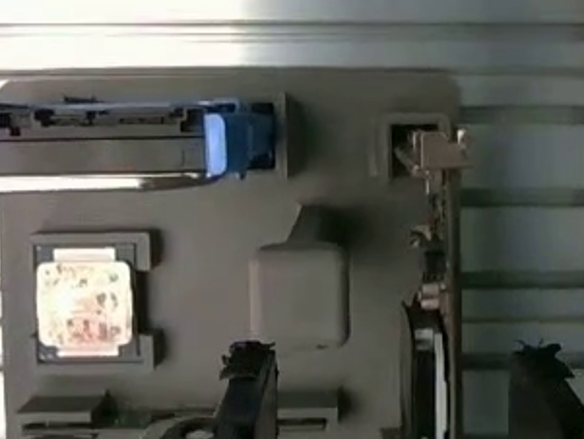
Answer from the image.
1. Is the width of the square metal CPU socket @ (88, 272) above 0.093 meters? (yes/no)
no
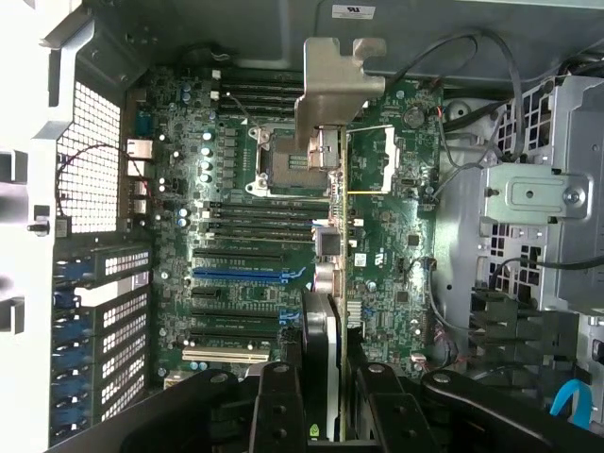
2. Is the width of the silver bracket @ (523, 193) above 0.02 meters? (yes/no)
yes
